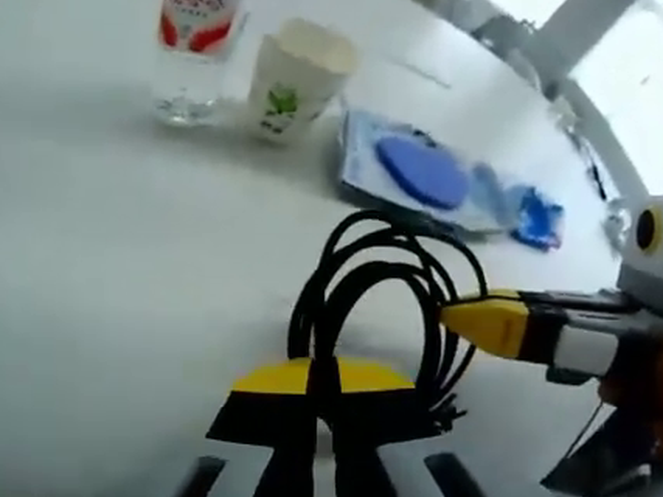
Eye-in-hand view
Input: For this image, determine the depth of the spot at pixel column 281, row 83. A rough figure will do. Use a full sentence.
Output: From the viewpoint of this photo, the spot at pixel column 281, row 83 is 19 cm away.
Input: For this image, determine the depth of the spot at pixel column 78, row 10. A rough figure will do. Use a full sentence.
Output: From the viewpoint of this photo, the spot at pixel column 78, row 10 is 21 cm away.
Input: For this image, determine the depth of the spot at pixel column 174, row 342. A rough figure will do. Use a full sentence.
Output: From the viewpoint of this photo, the spot at pixel column 174, row 342 is 15 cm away.
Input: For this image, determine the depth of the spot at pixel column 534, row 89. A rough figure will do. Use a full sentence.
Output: From the viewpoint of this photo, the spot at pixel column 534, row 89 is 111 cm away.
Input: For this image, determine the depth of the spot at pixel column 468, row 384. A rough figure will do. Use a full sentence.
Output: From the viewpoint of this photo, the spot at pixel column 468, row 384 is 23 cm away.
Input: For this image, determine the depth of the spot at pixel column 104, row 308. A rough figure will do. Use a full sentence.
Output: From the viewpoint of this photo, the spot at pixel column 104, row 308 is 14 cm away.
